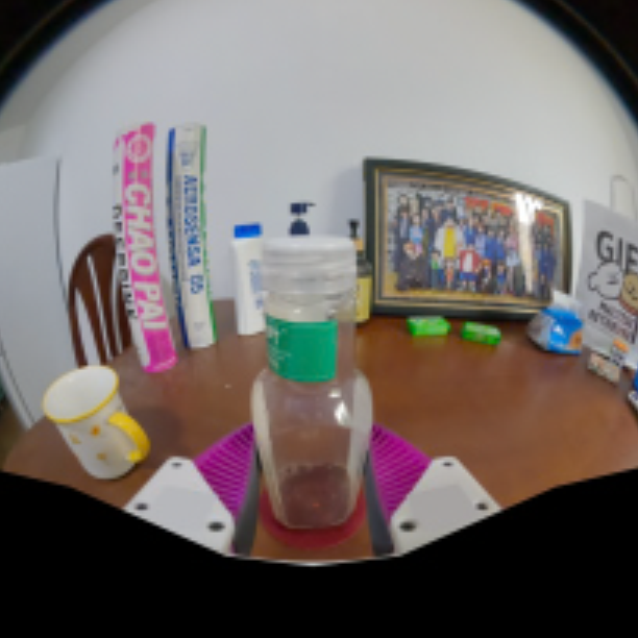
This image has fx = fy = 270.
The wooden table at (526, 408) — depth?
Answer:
0.273 m
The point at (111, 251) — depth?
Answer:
0.577 m
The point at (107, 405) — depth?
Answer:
0.169 m
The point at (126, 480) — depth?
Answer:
0.180 m
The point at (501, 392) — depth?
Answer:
0.314 m
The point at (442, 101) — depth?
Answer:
0.470 m
